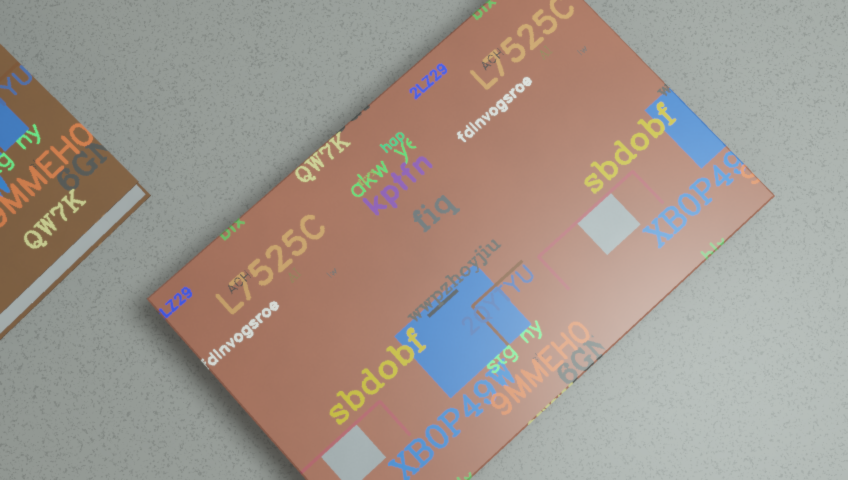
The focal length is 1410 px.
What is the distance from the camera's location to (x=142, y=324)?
63.3 cm

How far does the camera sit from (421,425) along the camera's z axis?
0.60 m

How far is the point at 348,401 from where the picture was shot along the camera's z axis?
601 millimetres

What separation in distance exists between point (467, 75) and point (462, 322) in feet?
0.36

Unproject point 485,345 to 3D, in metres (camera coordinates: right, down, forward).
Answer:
(0.026, 0.045, 0.606)

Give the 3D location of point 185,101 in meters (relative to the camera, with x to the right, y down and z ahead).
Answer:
(-0.110, -0.064, 0.652)

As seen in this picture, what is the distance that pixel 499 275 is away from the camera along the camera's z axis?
24.06 inches

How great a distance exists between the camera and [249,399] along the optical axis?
0.60m

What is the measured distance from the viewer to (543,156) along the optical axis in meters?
0.62

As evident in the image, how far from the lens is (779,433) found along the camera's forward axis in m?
0.62

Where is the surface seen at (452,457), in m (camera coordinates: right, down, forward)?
(0.012, 0.092, 0.597)

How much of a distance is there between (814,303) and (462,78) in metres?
0.19

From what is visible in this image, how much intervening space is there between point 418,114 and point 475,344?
105mm

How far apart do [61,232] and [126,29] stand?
0.11 metres

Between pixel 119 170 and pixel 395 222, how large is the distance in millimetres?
123

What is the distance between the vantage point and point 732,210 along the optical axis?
0.62 meters

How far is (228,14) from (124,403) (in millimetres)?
186

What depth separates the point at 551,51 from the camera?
630 millimetres
